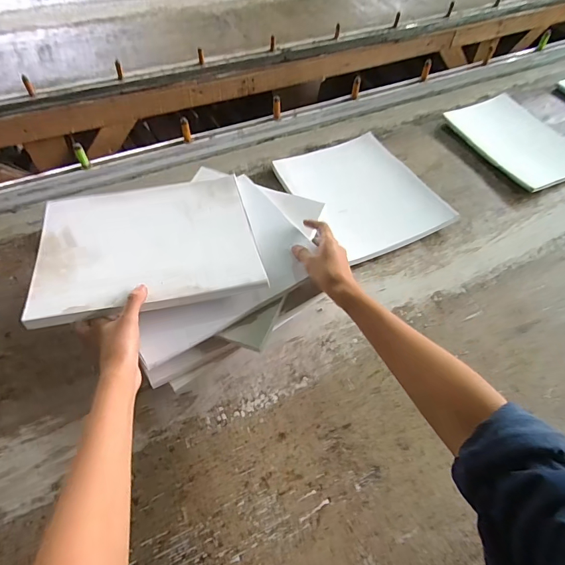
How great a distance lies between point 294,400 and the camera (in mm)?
495

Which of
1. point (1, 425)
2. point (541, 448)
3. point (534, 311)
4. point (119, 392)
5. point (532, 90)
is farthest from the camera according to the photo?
point (532, 90)

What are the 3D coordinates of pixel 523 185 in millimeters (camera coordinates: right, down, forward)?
(457, -183, 716)

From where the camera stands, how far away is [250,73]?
1.092m

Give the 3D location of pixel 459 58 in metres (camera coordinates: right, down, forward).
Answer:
(0.636, -0.806, 1.366)

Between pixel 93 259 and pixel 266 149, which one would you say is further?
pixel 266 149

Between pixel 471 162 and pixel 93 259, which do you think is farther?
pixel 471 162

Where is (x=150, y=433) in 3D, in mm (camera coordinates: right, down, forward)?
(-159, 182, 461)

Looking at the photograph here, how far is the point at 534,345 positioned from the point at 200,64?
3.319ft

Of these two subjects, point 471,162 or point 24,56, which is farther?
point 24,56

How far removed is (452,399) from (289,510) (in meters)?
0.225

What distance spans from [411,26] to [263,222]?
106.3 cm

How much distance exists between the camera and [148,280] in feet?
1.544

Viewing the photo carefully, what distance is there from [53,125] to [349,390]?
0.988m

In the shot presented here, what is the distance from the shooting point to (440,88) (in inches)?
36.04

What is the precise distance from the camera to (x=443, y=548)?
1.331ft

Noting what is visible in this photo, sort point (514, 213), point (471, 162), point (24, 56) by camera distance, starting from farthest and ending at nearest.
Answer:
point (24, 56)
point (471, 162)
point (514, 213)

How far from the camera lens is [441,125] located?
0.834 metres

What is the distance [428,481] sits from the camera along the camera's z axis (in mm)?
444

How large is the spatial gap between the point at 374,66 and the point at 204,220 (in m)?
1.023

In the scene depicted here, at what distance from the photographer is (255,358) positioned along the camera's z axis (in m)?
0.527

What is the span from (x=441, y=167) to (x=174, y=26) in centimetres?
99.1

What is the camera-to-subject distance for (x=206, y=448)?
0.457 meters
